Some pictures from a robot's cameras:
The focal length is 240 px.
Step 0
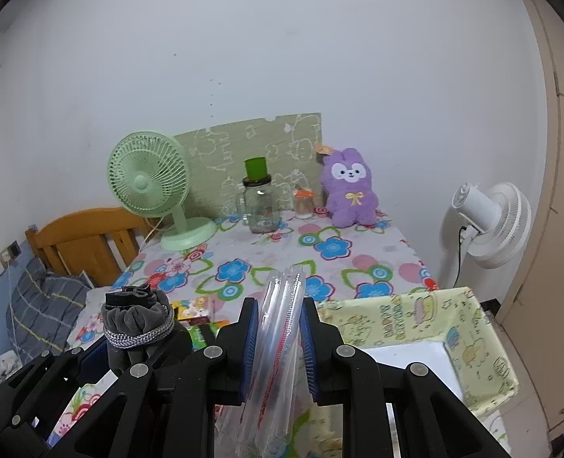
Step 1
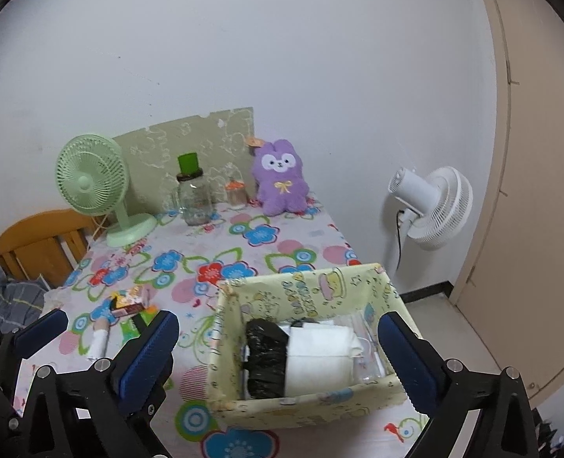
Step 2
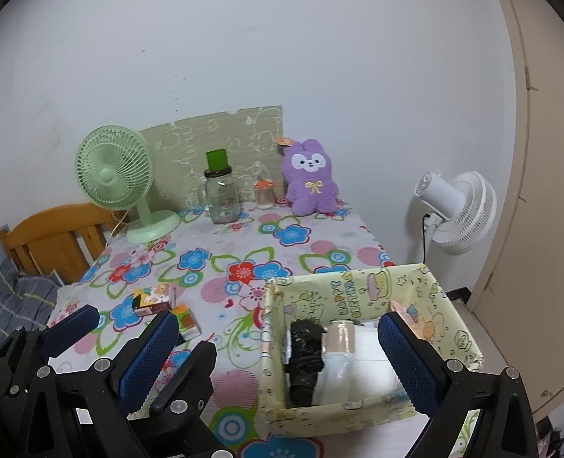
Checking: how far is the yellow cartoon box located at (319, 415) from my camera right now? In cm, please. 12.7
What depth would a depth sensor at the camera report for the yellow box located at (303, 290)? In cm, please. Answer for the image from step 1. 28.3
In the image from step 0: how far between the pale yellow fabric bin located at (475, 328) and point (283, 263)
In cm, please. 37.5
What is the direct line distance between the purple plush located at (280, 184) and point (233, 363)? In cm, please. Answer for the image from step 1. 47.3
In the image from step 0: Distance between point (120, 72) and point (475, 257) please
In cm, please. 126.6
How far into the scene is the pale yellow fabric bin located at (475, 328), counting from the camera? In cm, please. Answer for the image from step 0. 18.8
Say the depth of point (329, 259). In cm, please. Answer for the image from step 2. 45.0
